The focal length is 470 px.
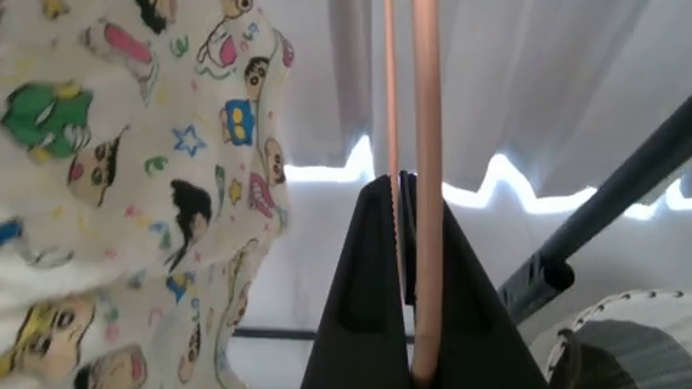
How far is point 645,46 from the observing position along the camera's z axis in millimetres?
710

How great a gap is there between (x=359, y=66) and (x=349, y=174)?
41.2cm

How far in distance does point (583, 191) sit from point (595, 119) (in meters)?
0.282

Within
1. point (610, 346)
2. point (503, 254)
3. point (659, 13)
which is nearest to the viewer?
point (659, 13)

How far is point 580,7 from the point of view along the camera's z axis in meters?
0.665

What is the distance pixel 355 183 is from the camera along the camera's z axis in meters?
1.238

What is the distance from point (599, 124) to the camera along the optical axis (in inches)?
34.82

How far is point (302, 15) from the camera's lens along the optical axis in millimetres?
775

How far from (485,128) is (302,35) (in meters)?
0.404

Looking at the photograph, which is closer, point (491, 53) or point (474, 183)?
point (491, 53)

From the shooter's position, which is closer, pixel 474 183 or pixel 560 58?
pixel 560 58

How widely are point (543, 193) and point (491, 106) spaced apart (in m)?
0.385

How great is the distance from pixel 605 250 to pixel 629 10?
675 mm

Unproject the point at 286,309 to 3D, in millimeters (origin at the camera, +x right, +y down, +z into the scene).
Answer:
(-145, 283, 1141)

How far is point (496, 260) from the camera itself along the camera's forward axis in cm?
113.0

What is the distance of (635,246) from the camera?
1139 mm

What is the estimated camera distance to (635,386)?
87.9cm

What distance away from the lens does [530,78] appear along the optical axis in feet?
2.618

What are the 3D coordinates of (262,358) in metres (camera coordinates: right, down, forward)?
(-0.197, 0.386, 1.091)

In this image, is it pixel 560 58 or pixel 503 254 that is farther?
pixel 503 254

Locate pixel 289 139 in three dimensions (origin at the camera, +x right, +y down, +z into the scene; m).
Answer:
(-0.133, -0.130, 1.110)

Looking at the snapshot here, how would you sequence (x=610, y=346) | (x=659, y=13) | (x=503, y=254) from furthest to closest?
(x=503, y=254)
(x=610, y=346)
(x=659, y=13)

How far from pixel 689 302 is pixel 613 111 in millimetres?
364
